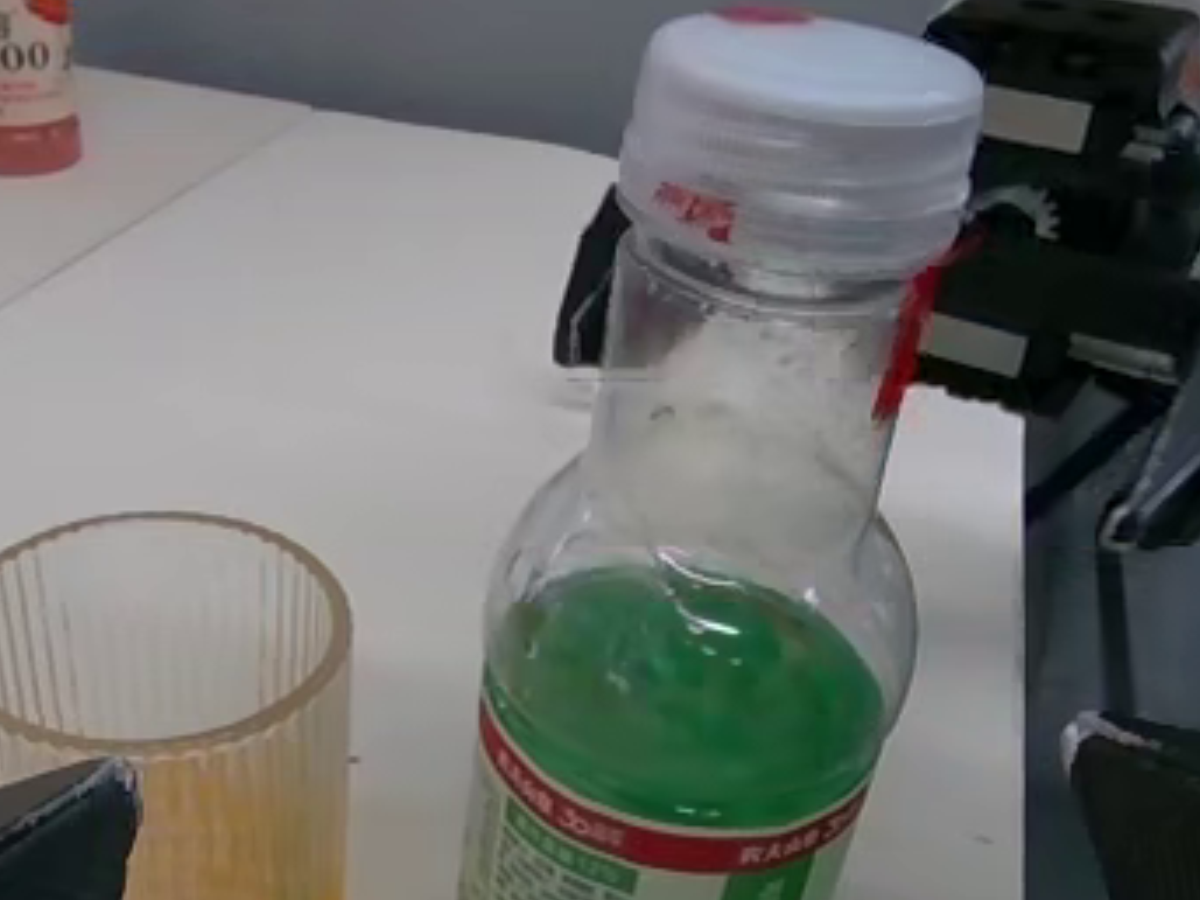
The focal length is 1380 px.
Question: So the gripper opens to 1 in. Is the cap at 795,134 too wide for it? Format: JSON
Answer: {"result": true}

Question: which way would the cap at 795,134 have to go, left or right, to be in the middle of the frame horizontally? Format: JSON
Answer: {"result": "left"}

